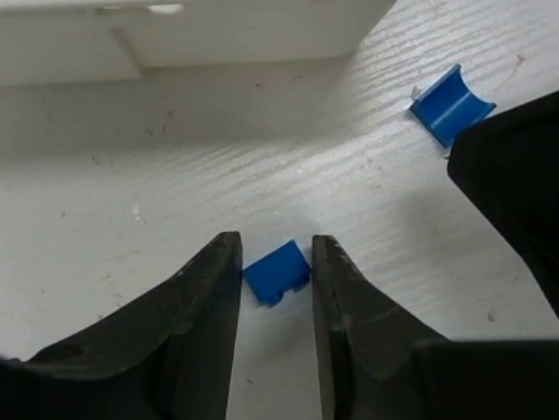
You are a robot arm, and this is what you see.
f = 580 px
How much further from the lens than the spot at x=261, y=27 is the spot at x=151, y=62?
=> 2.4 centimeters
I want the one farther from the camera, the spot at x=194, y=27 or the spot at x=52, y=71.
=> the spot at x=52, y=71
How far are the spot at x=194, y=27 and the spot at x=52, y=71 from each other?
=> 4.7 centimeters
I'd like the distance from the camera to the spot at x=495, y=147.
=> 10.9 centimeters
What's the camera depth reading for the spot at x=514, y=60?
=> 16.0 centimeters
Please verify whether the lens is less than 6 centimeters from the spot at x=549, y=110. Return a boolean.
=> false
